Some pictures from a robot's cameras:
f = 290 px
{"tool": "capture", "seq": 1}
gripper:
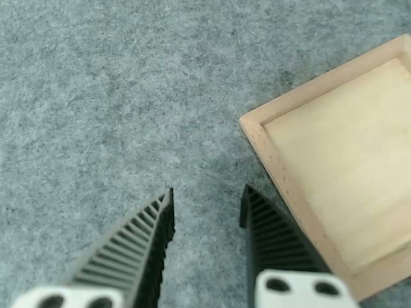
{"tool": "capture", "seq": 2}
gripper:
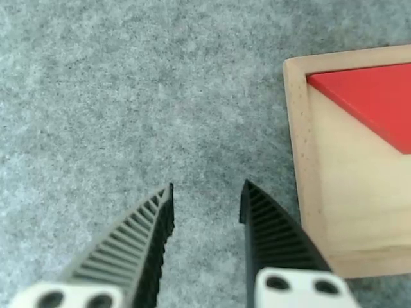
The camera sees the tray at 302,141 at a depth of 163 millimetres.
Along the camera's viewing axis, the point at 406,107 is 157 millimetres out.
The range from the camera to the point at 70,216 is 174 millimetres.
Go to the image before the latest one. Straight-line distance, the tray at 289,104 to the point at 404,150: 72 millimetres.
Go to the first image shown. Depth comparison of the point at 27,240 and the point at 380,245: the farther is the point at 27,240.
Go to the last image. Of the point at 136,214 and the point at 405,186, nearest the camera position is the point at 136,214.
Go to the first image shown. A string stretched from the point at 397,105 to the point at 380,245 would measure 85 millimetres.
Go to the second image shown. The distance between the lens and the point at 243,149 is 170 millimetres.
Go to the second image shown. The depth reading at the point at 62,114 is 178 millimetres.
